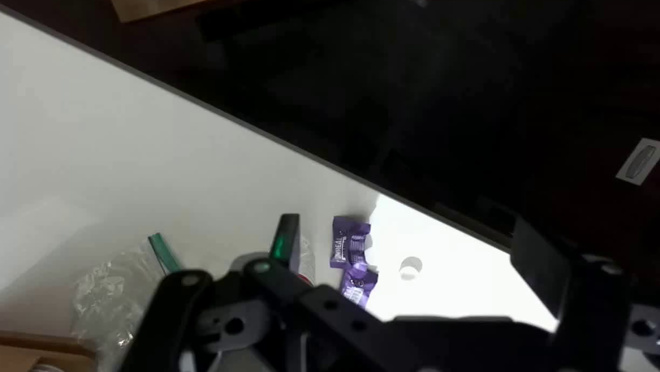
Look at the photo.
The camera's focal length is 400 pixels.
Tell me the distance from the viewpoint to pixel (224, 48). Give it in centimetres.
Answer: 127.1 cm
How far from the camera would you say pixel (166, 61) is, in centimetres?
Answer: 126.6 cm
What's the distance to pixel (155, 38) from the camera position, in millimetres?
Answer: 1240 mm
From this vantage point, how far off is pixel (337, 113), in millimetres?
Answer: 1375 mm
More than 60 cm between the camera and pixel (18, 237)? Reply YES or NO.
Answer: NO
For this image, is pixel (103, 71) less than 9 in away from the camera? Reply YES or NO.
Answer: NO
